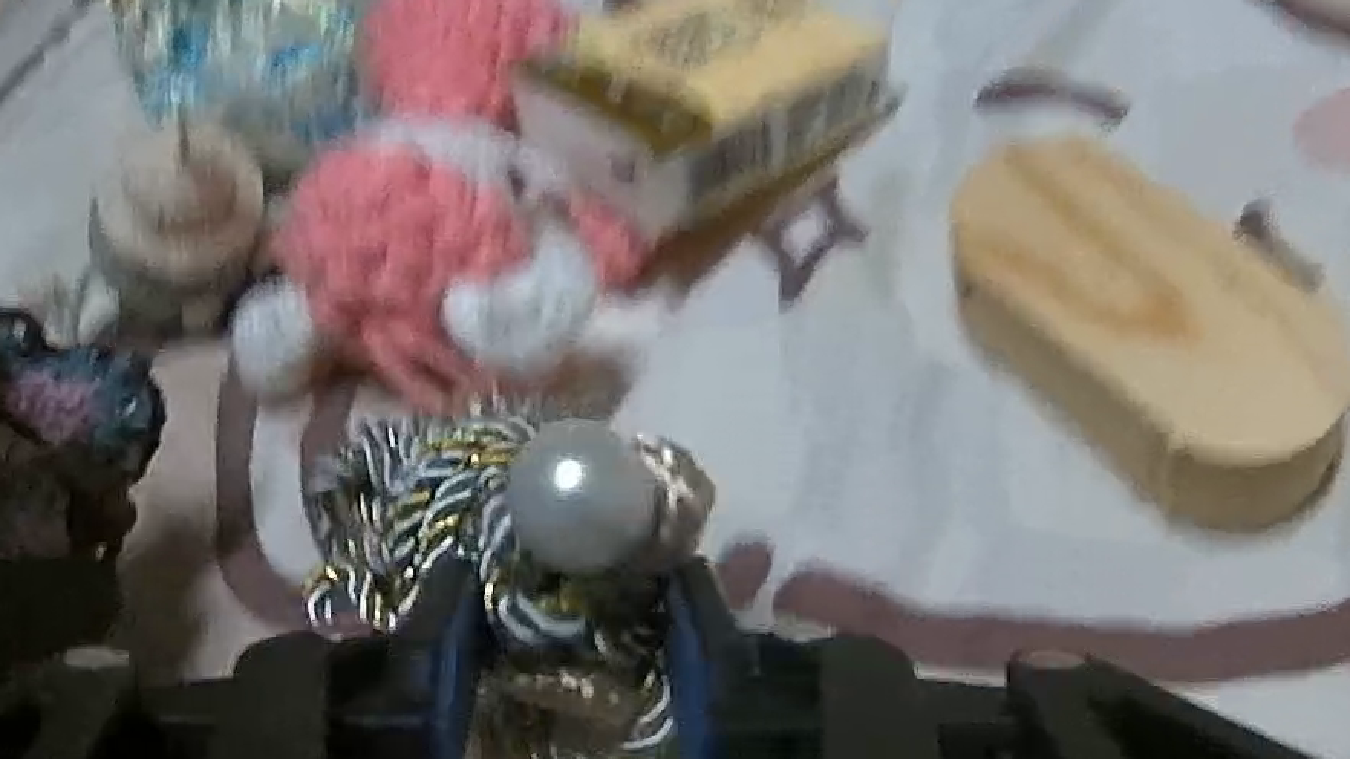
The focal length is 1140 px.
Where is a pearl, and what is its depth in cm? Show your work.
Pixel: (577, 487)
Endpoints: (507, 498), (661, 498)
Size in pixels = 661 - 507 = 154 px
Actual size ≈ 1.7 cm
Depth = focal length · actual size / size in pixels = 1140 · 1.7 / 154 = 12.6 cm
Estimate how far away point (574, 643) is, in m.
0.128
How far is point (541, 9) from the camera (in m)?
0.282
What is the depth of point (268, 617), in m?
0.235
